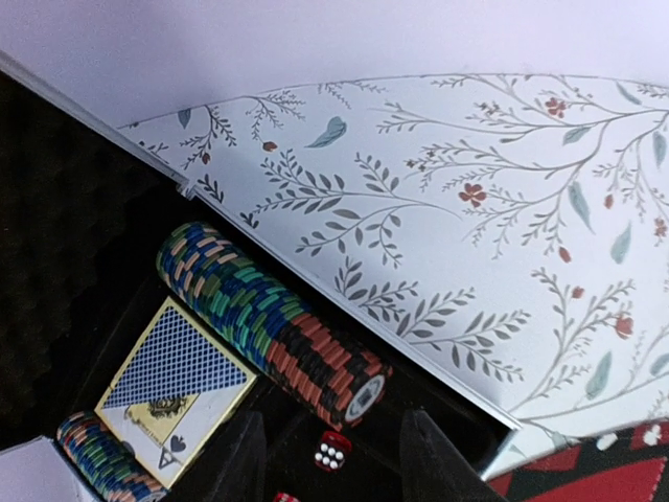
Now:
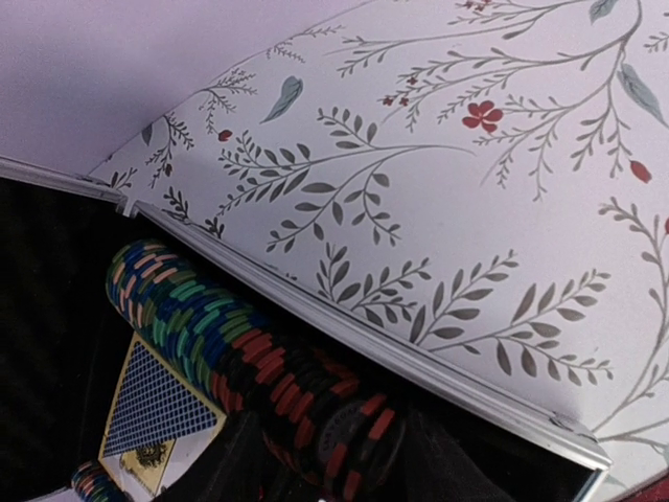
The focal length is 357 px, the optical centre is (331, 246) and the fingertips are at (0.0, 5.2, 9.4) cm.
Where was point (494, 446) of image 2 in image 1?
[454, 407]
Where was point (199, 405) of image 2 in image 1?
[230, 366]
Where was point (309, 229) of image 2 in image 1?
[335, 243]
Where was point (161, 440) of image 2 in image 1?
[182, 394]
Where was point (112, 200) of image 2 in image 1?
[178, 180]
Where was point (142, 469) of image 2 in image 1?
[153, 419]
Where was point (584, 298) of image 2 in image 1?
[512, 326]
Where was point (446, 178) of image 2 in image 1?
[440, 231]
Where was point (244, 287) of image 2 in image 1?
[301, 281]
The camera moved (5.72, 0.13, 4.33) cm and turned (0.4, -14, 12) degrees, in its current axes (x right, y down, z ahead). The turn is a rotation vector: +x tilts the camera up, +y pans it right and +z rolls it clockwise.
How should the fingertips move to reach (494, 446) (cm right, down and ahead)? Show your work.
Match in image 1: (454, 407)
Lens distortion: noticeable, but triangulation still works here
With the camera's turn undone = (454, 407) rotated by (-0.4, 14, -12) degrees = (601, 390)
Disparity in x = 601 - 494 = 107 px
Pixels from centre = 601 - 331 = 270 px
Depth = (focal length × move right - pixels from centre × move ahead) / disparity = (357 × 5.72 - 270 × 4.33) / 107 = (2042.04 - 1169.1) / 107 = 872.94 / 107 = 8.2 cm
Right of the camera ≈ 4.5 cm
Down from the camera ≈ 5.5 cm
Offset = (right, down, depth) - fingertips = (4.5, 5.5, 8.2) - (0.0, 5.2, 9.4) = (4.5, 0.3, -1.2) cm
Would the fingertips close on that exact spot? maybe
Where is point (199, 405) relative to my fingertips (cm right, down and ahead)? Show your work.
Match in image 1: (230, 366)
Lens distortion: too large to triangulate
Depth by eye ≈ 12.6 cm
Right of the camera ≈ -5.3 cm
Down from the camera ≈ 6.3 cm
Offset = (right, down, depth) - fingertips = (-5.3, 6.3, 12.6) - (0.0, 5.2, 9.4) = (-5.3, 1.1, 3.2) cm
Would the fingertips close on that exact spot? no
